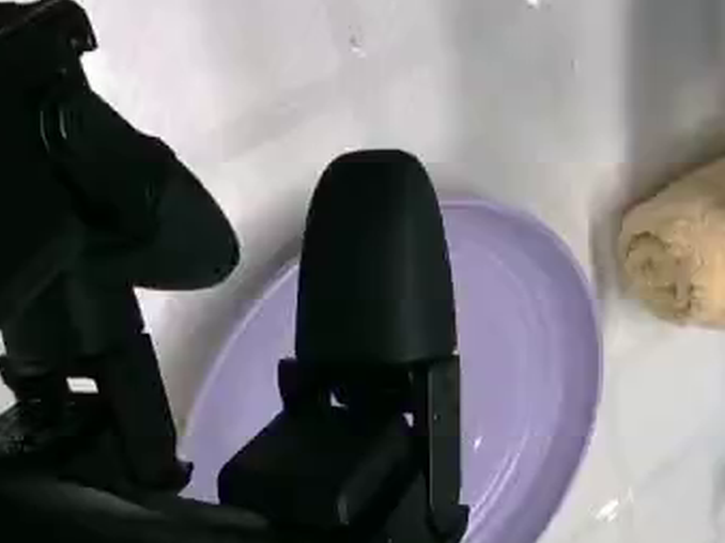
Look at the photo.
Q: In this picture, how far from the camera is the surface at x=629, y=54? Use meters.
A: The surface at x=629, y=54 appears at a camera distance of 0.356 m.
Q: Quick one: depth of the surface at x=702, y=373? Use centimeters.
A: The surface at x=702, y=373 sits 44.9 cm from the camera.
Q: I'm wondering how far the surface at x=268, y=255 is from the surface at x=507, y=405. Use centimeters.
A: The surface at x=268, y=255 lies at a distance from the surface at x=507, y=405 of about 14.0 cm.
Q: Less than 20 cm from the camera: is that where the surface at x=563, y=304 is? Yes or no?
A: No
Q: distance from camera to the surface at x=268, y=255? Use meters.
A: The camera is separated from the surface at x=268, y=255 by 0.283 m.
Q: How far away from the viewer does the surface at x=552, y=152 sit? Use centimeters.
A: The surface at x=552, y=152 has a depth from the camera of 34.7 cm.
